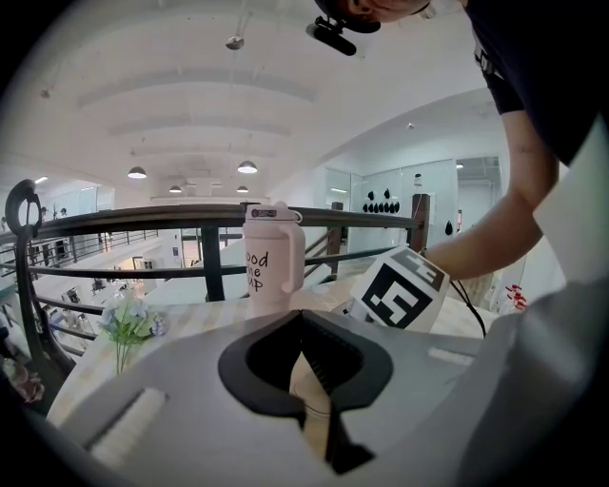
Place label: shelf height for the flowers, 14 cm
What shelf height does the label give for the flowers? 14 cm
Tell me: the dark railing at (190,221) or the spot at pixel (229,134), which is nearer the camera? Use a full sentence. Of the dark railing at (190,221) and the spot at pixel (229,134), nearest the camera position is the dark railing at (190,221).
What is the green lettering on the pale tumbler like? The lettering on the tumbler is black, not green.
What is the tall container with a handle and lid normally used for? Holding drinks
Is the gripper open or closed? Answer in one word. Open
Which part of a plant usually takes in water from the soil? The roots
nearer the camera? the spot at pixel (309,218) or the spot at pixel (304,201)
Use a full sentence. Of the spot at pixel (309,218) and the spot at pixel (304,201), nearest the camera position is the spot at pixel (309,218).
